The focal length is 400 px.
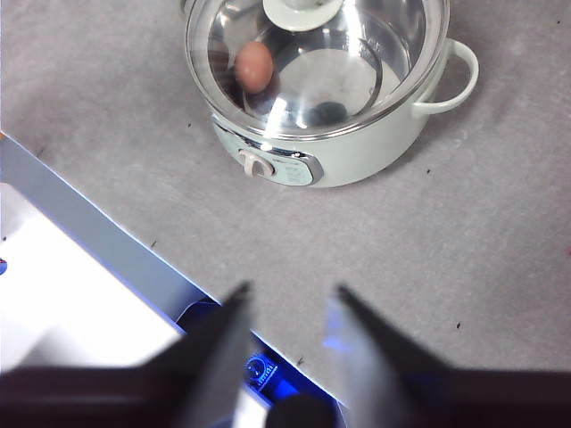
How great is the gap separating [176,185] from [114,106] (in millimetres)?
157

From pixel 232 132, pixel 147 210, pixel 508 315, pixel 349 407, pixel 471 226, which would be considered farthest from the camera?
pixel 147 210

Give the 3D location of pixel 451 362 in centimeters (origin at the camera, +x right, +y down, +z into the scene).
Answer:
(15.4, 14.6, 39.2)

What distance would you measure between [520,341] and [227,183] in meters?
0.353

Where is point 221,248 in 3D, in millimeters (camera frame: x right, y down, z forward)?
(-83, 42, 468)

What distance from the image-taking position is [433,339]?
0.401 meters

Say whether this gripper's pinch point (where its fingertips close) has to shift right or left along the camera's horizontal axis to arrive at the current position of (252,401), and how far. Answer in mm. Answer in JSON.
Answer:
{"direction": "left", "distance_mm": 41}

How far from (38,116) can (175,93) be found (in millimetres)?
203

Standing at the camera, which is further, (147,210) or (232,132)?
(147,210)

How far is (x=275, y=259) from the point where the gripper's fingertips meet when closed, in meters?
0.322

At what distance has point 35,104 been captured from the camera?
57.6 cm

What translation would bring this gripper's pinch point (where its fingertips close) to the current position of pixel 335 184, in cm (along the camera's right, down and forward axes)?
(4.6, -5.6, 29.1)

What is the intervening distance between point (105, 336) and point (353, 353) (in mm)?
437

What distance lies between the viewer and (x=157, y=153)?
1.702 ft

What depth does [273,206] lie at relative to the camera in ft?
1.549

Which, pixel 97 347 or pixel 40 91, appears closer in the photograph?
pixel 97 347

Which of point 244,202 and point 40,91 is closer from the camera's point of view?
point 244,202

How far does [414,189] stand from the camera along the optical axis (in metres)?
0.448

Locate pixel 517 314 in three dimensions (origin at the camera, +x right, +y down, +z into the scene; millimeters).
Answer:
(219, 99, 394)

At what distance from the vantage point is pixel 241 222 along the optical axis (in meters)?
0.473

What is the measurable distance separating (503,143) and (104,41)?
0.553 m

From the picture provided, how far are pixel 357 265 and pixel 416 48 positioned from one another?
0.224m

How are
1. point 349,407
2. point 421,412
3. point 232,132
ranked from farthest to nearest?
point 232,132, point 349,407, point 421,412

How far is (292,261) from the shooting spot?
1.475 feet

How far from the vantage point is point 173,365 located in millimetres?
79

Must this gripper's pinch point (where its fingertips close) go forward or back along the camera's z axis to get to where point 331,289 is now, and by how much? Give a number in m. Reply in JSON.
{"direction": "forward", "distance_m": 0.300}

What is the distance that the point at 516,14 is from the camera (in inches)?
19.18
